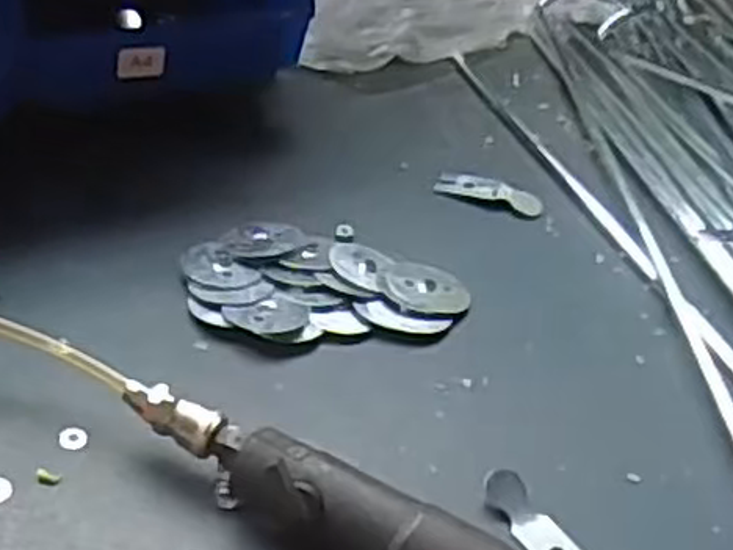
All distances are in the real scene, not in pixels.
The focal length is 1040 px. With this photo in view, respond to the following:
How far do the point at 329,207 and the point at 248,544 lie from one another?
0.858 ft

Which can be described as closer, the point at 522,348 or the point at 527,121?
the point at 522,348

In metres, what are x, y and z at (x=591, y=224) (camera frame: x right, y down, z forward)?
(0.128, -0.028, 0.665)

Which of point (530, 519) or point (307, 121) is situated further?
point (307, 121)

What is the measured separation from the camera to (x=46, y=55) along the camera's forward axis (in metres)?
0.603

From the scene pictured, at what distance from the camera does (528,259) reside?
63.7 centimetres

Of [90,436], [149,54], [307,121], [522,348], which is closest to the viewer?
[90,436]

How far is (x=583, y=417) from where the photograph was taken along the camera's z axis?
54.4 centimetres

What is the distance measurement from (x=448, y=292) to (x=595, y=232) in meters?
0.113

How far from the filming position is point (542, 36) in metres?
0.824

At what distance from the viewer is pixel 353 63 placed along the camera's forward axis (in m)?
0.761

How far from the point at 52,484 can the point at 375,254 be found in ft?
0.772

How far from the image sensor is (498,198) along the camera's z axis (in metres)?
0.674

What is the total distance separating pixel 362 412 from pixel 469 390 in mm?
59

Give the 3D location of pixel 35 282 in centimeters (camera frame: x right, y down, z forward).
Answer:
(-18.2, 0.3, 55.6)

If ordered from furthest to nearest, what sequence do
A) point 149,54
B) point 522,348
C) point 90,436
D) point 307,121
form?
point 307,121 > point 149,54 > point 522,348 > point 90,436

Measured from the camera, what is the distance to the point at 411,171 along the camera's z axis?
0.691 meters

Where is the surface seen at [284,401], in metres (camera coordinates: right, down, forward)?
(-0.041, 0.063, 0.517)

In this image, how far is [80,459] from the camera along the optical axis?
0.469 m

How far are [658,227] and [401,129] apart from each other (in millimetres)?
173

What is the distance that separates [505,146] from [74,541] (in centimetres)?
40.6

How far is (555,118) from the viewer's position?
29.52 inches

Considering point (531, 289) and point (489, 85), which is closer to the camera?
point (531, 289)
